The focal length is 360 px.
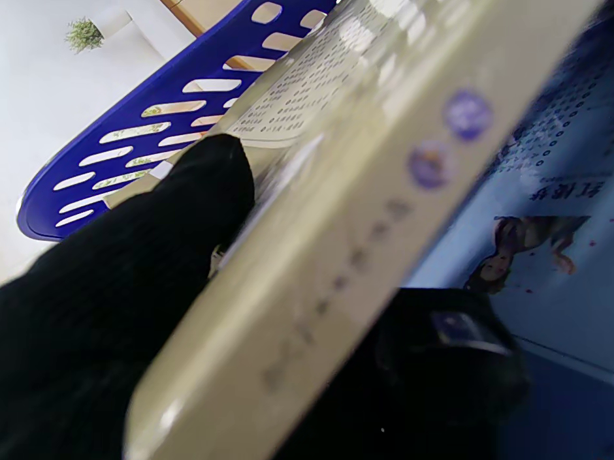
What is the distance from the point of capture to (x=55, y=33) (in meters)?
0.651

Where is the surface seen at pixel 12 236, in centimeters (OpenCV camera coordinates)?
(-42.3, 0.9, 46.4)

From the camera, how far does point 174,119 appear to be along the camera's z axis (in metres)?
0.192

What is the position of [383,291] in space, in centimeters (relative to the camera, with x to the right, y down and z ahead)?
(1.2, 1.0, 5.7)

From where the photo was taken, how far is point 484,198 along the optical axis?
0.133 metres

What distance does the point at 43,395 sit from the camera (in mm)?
50

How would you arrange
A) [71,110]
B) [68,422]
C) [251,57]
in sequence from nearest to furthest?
[68,422]
[251,57]
[71,110]

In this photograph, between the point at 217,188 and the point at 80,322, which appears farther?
the point at 217,188

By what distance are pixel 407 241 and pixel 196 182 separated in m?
0.051

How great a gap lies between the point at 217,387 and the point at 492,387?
0.046 m

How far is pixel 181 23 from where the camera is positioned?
65.1cm

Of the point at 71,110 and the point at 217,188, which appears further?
the point at 71,110

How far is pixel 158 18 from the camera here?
2.163 ft

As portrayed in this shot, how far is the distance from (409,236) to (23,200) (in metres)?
0.188

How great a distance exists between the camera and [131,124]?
168 millimetres

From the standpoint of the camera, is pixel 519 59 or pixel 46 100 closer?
pixel 519 59

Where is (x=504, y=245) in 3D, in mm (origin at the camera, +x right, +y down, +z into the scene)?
(59, 5, 114)

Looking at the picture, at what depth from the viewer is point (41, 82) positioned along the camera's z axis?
602 millimetres

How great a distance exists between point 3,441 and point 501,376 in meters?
0.079

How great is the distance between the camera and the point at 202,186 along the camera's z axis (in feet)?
0.271

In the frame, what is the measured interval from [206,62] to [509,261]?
14.4 centimetres

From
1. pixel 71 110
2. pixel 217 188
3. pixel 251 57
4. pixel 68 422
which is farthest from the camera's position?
pixel 71 110
